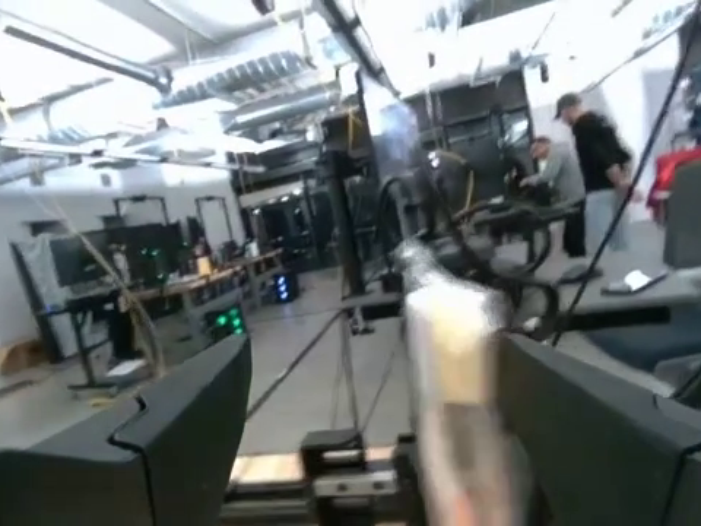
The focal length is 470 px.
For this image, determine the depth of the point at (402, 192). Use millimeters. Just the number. 493
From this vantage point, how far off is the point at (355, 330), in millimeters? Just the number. 1296
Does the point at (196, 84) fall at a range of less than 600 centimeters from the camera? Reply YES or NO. YES.
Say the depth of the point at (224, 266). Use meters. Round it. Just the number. 5.43
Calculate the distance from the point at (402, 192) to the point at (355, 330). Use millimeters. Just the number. 844
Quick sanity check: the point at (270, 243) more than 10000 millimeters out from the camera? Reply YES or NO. NO.
